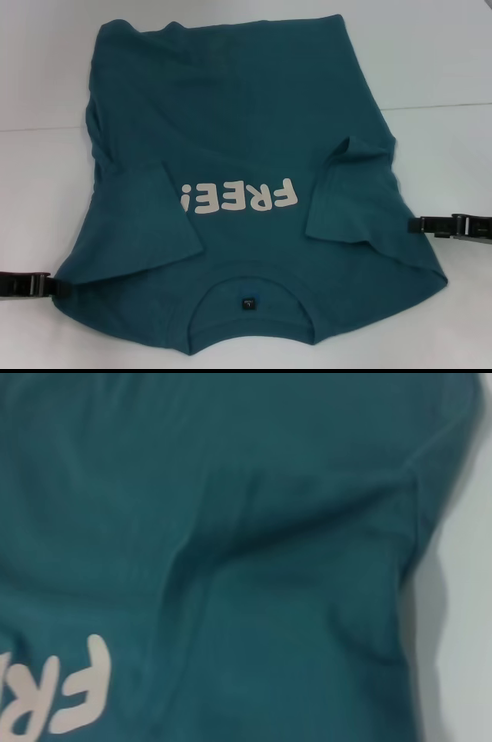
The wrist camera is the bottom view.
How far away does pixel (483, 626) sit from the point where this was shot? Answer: Roughly 25.0 cm
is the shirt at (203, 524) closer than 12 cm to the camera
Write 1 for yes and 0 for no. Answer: 0
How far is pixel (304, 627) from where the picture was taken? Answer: Roughly 28.2 cm
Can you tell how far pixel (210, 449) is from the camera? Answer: Roughly 39.5 cm
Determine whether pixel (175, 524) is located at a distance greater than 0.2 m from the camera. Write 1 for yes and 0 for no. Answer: 1
